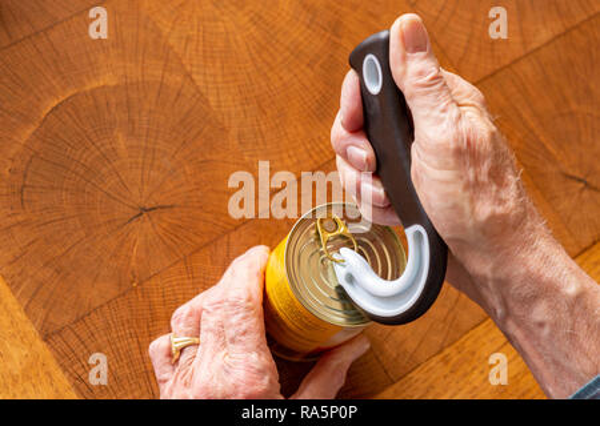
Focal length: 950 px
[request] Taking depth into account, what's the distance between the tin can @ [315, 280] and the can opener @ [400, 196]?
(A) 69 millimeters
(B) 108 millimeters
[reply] A
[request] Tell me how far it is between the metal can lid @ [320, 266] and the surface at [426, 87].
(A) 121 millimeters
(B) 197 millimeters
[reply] A
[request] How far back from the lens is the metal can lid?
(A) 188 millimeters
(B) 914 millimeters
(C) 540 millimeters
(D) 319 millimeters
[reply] C
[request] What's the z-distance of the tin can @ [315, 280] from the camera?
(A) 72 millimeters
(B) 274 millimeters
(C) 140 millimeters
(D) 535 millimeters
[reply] D
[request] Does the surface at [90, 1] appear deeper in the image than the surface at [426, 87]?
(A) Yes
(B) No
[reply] A
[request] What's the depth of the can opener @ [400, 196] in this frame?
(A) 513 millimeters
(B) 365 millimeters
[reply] A
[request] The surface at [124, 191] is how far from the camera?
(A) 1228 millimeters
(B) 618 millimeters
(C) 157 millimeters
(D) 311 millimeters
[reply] B
